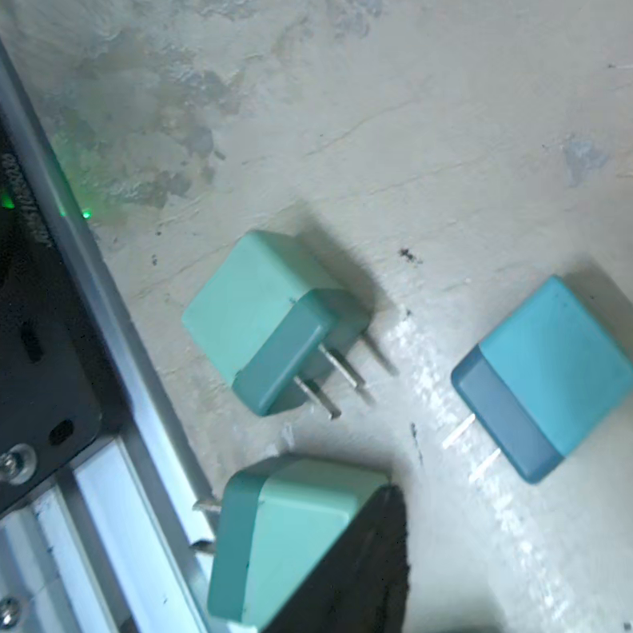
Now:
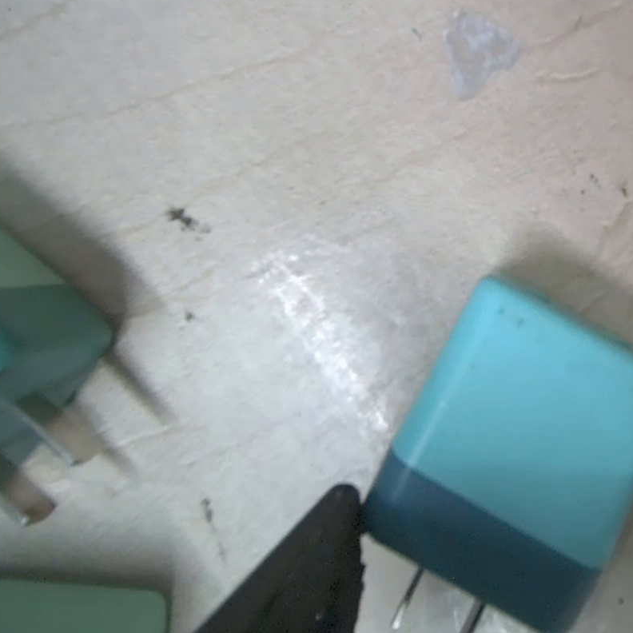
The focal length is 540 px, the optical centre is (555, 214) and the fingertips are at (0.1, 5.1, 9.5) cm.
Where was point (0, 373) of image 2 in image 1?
[328, 333]
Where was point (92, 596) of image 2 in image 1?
[353, 471]
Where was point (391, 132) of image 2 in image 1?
[528, 206]
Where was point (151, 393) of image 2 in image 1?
[385, 358]
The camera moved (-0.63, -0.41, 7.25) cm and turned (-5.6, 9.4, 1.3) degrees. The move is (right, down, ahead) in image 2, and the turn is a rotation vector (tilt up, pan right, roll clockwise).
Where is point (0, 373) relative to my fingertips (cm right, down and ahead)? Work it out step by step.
Same point in image 1: (328, 333)
Lens distortion: small
Without the rotation = (328, 333) rotated by (5.6, -9.4, -1.3) degrees = (223, 293)
Parallax in x = 223 − 0 = 223 px
Pixels from centre = 223 − 555 = -332 px
Depth = (focal length × move right − pixels from centre × move ahead) ÷ parallax = (540 × (-0.63) − (-332) × 7.25) ÷ 223 = (-340.2 − (-2407)) ÷ 223 = 2066.8 ÷ 223 = 9.3 cm
Right of the camera = (x − centre x) × depth ÷ focal length = (0 − 555) × 9.3 ÷ 540 = -9.6 cm
Down from the camera = (y − centre y) × depth ÷ focal length = (373 − 214) × 9.3 ÷ 540 = 2.7 cm
Offset = (right, down, depth) − fingertips = (-9.6, 2.7, 9.3) − (0.1, 5.1, 9.5) = (-9.7, -2.4, -0.2) cm
Between the fingers? no
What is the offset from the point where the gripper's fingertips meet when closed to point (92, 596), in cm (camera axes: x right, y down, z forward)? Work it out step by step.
Same point in image 1: (353, 471)
Lens distortion: small
Without the rotation = (353, 471) rotated by (5.6, -9.4, -1.3) degrees = (262, 431)
Parallax in x = 262 − 92 = 170 px
Pixels from centre = 262 − 555 = -293 px
Depth = (focal length × move right − pixels from centre × move ahead) ÷ parallax = (540 × (-0.63) − (-293) × 7.25) ÷ 170 = (-340.2 − (-2124.25)) ÷ 170 = 1784.05 ÷ 170 = 10.5 cm
Right of the camera ≈ -9.1 cm
Down from the camera ≈ 7.0 cm
Offset = (right, down, depth) − fingertips = (-9.1, 7.0, 10.5) − (0.1, 5.1, 9.5) = (-9.2, 1.9, 1.0) cm
Between the fingers? no
